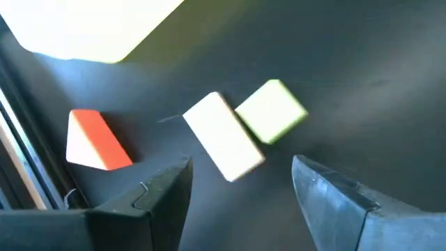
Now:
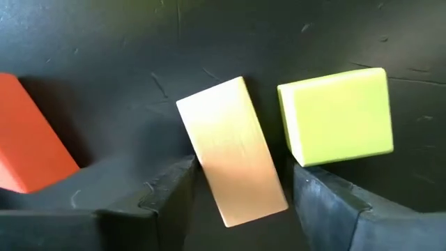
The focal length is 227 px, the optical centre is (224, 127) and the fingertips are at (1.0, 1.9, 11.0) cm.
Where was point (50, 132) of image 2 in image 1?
[115, 141]
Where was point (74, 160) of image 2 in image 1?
[129, 158]
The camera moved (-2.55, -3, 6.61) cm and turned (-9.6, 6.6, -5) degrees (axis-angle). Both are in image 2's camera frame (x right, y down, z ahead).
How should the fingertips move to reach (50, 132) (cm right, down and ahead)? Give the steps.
Same point in image 1: (115, 141)
Lens distortion: small
Without the rotation = (115, 141) rotated by (9.6, -6.6, 5) degrees = (81, 91)
Parallax in y = 91 - 132 = -41 px
Pixels from centre = 91 - 127 = -36 px
Depth = (focal length * move down - pixels from centre * move ahead) / parallax = (227 * (-3) - (-36) * 6.61) / (-41) = (-681 - (-237.96)) / (-41) = -443.04 / (-41) = 10.8 cm
Right of the camera = (x - centre x) * depth / focal length = (50 - 224) * 10.8 / 227 = -8.3 cm
Down from the camera = (y - centre y) * depth / focal length = (132 - 127) * 10.8 / 227 = 0.2 cm
Offset = (right, down, depth) - fingertips = (-8.3, 0.2, 10.8) - (1.0, 1.9, 11.0) = (-9.3, -1.7, -0.2) cm
Between the fingers? no
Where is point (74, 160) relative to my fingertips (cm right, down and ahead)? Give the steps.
Same point in image 1: (129, 158)
Lens distortion: small
Without the rotation = (129, 158) rotated by (9.6, -6.6, 5) degrees = (96, 110)
Parallax in y = 110 - 160 = -50 px
Pixels from centre = 110 - 127 = -17 px
Depth = (focal length * move down - pixels from centre * move ahead) / parallax = (227 * (-3) - (-17) * 6.61) / (-50) = (-681 - (-112.37)) / (-50) = -568.63 / (-50) = 11.4 cm
Right of the camera: about -7.7 cm
Down from the camera: about 1.7 cm
Offset = (right, down, depth) - fingertips = (-7.7, 1.7, 11.4) - (1.0, 1.9, 11.0) = (-8.7, -0.2, 0.4) cm
Between the fingers? no
